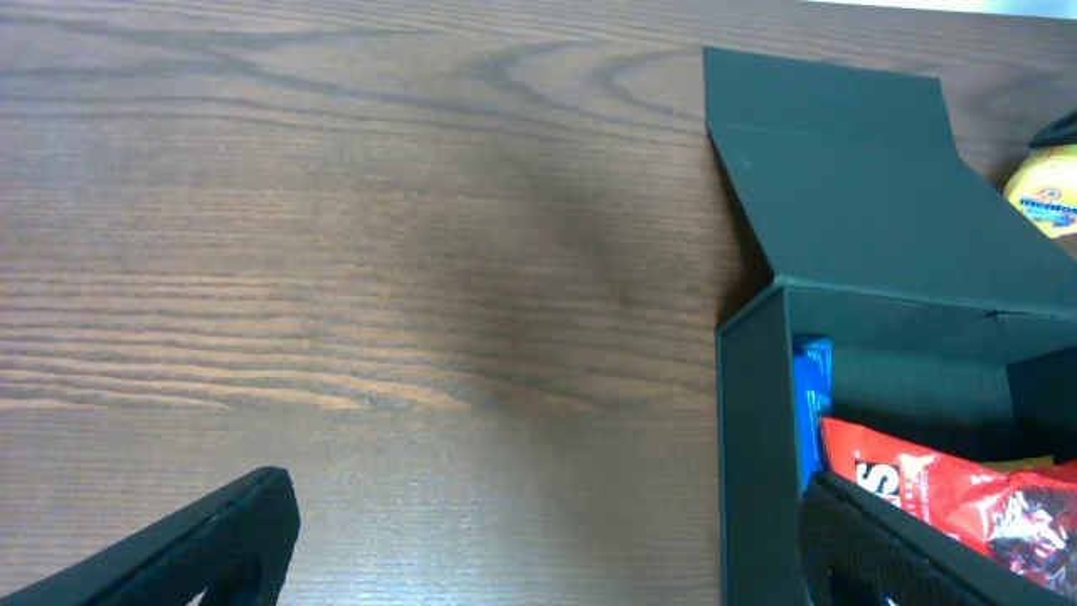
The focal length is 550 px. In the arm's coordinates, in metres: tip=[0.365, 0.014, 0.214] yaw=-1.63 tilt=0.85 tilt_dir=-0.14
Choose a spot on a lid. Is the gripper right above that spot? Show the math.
Lid: at (880, 219)
Spot straight below the gripper: (500, 518)
Gap right in the picture ≈ 0.216 m
Gap up in the picture ≈ 0.168 m
Picture right, in the arm's axes = (cos(yaw), sin(yaw)) = (cos(-1.63), sin(-1.63)) = (-0.059, -0.998)
Picture up, in the arm's axes = (-sin(yaw), cos(yaw)) = (0.998, -0.059)
Move = gap right · picture right + gap up · picture up = 0.216 · (-0.059, -0.998) + 0.168 · (0.998, -0.059) = (0.155, -0.225) m
New position = tip + move = (0.365, 0.014) + (0.155, -0.225) = (0.520, -0.211) m
Length of the move = √(0.155² + (-0.225)²) = 0.273 m
Lined up (within 0.02 m)? 0.273 ≥ 0.02, so no
